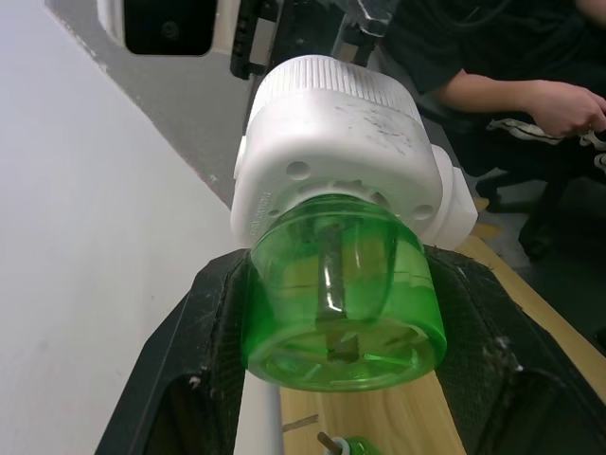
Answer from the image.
For the green-labelled liquid bottle at column 342, row 313, the width is 0.037 metres.
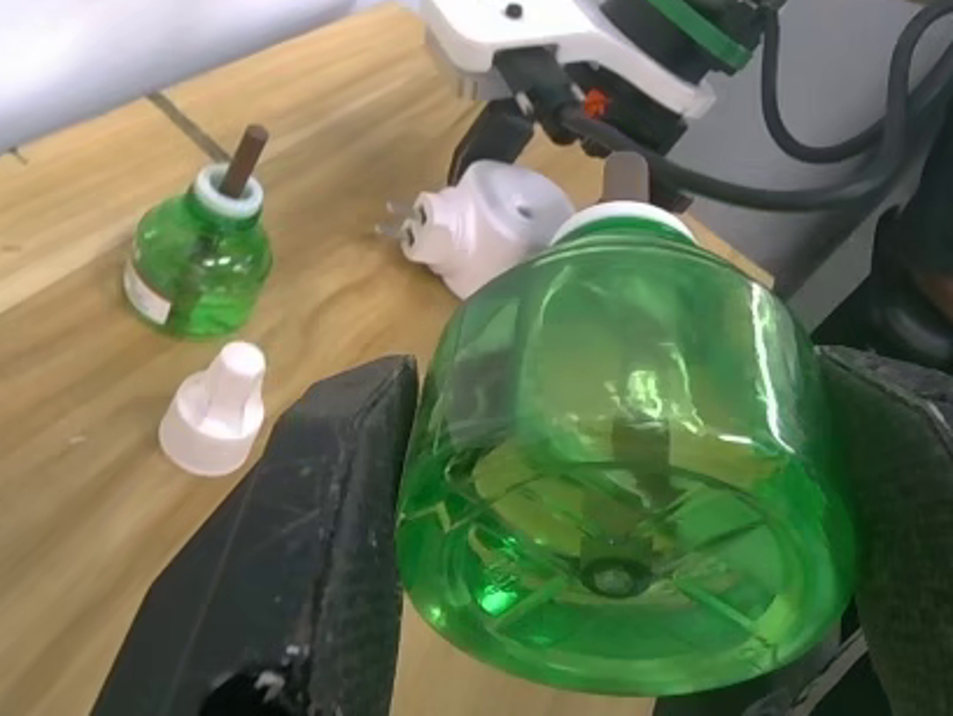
For the new green bottle at column 199, row 264, the width is 0.045 metres.
